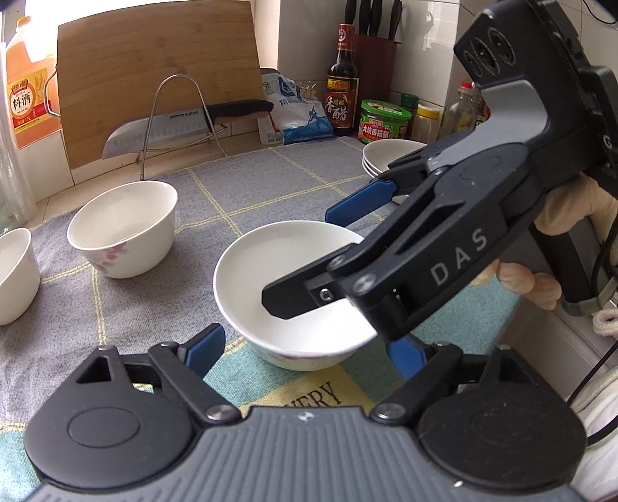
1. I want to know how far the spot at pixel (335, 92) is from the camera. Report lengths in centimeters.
50.2 centimeters.
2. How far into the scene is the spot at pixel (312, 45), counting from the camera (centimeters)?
50.6 centimeters.
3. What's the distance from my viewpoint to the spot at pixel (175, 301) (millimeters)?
209 millimeters.
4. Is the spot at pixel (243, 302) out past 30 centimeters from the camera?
No.
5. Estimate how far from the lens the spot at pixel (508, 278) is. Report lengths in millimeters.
122 millimeters.
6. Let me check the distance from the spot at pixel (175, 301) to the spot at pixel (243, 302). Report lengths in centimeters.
7.6 centimeters.
